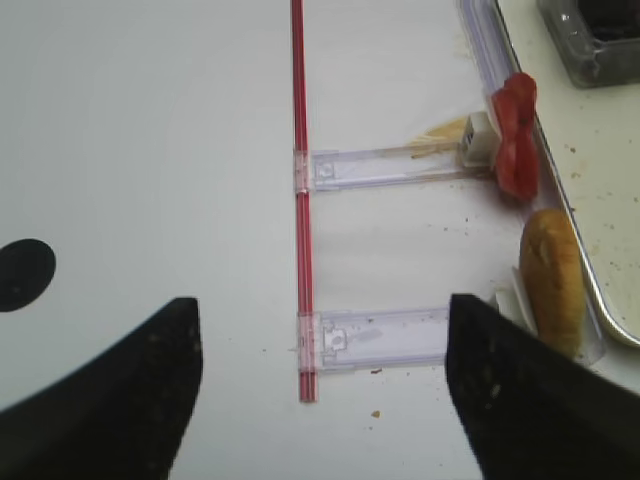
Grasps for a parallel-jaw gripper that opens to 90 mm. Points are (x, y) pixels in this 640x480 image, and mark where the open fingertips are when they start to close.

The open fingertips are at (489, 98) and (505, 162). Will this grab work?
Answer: No

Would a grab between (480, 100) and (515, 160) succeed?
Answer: No

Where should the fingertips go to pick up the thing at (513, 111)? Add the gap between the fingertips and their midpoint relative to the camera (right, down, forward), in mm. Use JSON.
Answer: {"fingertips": [[448, 137], [547, 134]], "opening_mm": 68, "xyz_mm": [127, -59, 355]}

